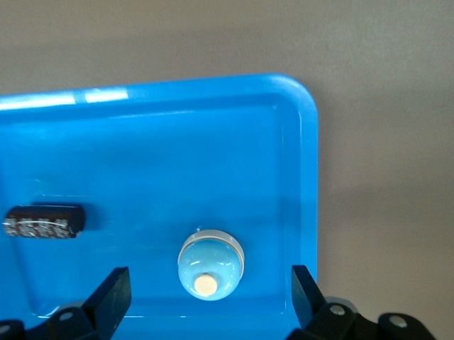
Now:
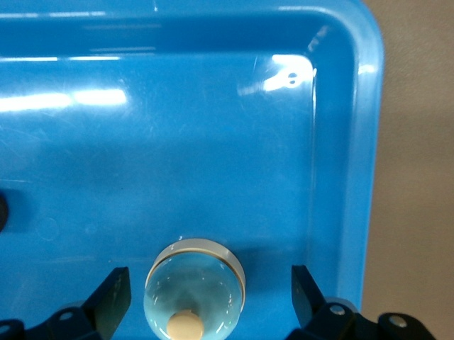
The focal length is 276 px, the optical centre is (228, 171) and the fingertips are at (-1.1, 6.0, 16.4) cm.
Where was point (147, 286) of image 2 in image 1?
[179, 262]
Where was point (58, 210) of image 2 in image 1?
[117, 215]
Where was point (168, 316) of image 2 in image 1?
[195, 279]
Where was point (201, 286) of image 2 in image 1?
[214, 260]
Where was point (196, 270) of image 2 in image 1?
[210, 250]
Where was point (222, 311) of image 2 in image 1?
[228, 275]
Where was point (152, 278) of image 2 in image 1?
[182, 256]
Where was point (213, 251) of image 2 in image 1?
[221, 237]
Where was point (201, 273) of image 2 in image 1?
[214, 252]
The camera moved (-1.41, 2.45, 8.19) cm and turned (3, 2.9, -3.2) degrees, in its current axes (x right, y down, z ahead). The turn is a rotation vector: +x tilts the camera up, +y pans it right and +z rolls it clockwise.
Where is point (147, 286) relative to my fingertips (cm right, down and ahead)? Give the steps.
Match in image 1: (179, 262)
Lens distortion: small
Corrected for the turn = (179, 262) rotated by (-3, -2.9, 3.2) degrees = (158, 276)
Shift in x = 158 - 147 = 11 px
Pixels from centre = 158 - 228 = -70 px
Depth = (focal length · move right - pixels from centre · move ahead) / shift = (276 · (-1.41) - (-70) · 8.19) / 11 = (-389.16 - (-573.3)) / 11 = 184.14 / 11 = 16.7 cm
Right of the camera ≈ -5.0 cm
Down from the camera ≈ 7.1 cm
From the fingertips = (right, down, depth) - fingertips = (-5.0, 7.1, 16.7) - (-1.1, 6.0, 16.4) = (-3.9, 1.1, 0.3) cm
Would closing now pinch that exact spot? maybe
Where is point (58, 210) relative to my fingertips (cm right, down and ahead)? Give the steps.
Match in image 1: (117, 215)
Lens distortion: small
Corrected for the turn = (117, 215) rotated by (-3, -2.9, 3.2) degrees = (96, 224)
Shift in x = 96 - 58 = 38 px
Pixels from centre = 96 - 228 = -132 px
Depth = (focal length · move right - pixels from centre · move ahead) / shift = (276 · (-1.41) - (-132) · 8.19) / 38 = (-389.16 - (-1081.08)) / 38 = 691.92 / 38 = 18.2 cm
Right of the camera ≈ -11.4 cm
Down from the camera ≈ 2.7 cm
From the fingertips = (right, down, depth) - fingertips = (-11.4, 2.7, 18.2) - (-1.1, 6.0, 16.4) = (-10.3, -3.3, 1.8) cm
Would closing now pinch that exact spot? no
